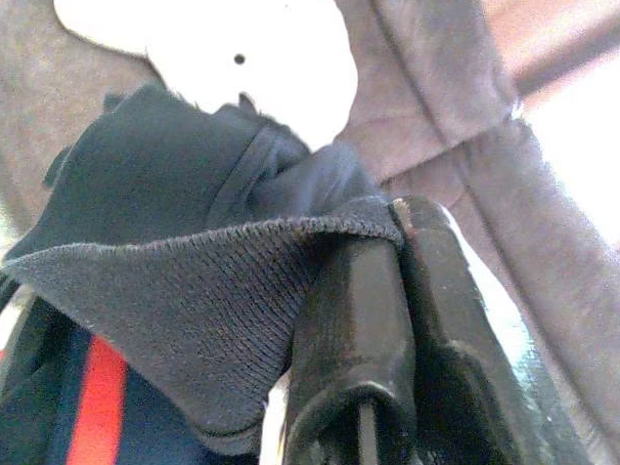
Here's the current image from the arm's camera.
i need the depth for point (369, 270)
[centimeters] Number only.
6.2
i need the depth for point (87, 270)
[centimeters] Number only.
7.7
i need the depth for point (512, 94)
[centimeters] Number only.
90.6
